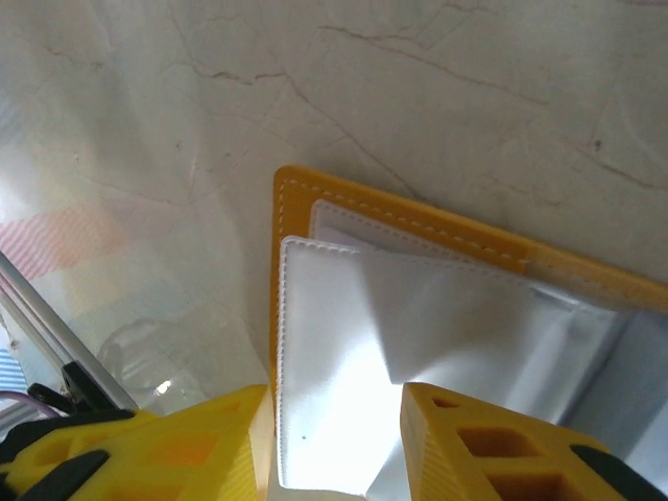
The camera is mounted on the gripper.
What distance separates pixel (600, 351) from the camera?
6.9 centimetres
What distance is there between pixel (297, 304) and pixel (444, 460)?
5.6 centimetres
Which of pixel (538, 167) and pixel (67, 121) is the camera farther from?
pixel (67, 121)
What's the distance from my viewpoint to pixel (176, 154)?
13.9 centimetres
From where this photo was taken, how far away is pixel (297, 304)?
10.8 centimetres
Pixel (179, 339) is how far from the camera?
19.2 centimetres
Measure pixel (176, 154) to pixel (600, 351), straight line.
13.0 centimetres
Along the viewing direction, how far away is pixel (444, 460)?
6.1 centimetres
